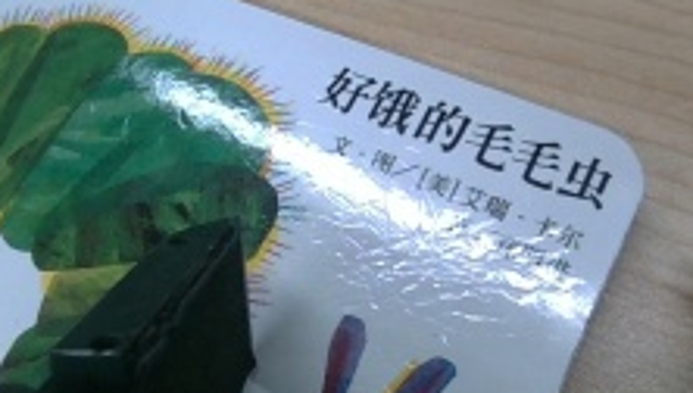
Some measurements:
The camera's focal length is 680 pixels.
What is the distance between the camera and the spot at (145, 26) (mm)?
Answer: 135 millimetres.
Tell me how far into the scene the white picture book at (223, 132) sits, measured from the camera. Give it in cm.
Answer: 12.1 centimetres.
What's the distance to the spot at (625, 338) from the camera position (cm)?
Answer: 10.2 centimetres.
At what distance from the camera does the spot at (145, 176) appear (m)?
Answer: 0.121 metres.
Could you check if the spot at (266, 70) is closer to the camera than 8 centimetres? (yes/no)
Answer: No.
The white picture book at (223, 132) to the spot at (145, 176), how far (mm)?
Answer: 15 millimetres.
